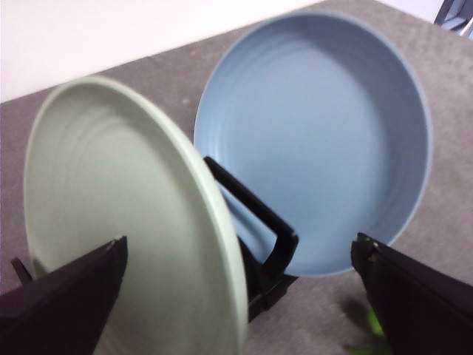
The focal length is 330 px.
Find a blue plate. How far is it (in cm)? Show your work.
Position in the image: (312, 112)
Edges: (249, 33), (396, 235)
Size in pixels = √((396 - 249)² + (235 - 33)²) = 250 px
Physical size ≈ 19.8 cm
Depth = focal length · physical size / size in pixels = 330 · 19.8 / 250 = 26.1 cm
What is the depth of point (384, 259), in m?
0.093
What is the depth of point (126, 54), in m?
0.523
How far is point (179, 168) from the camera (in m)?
0.165
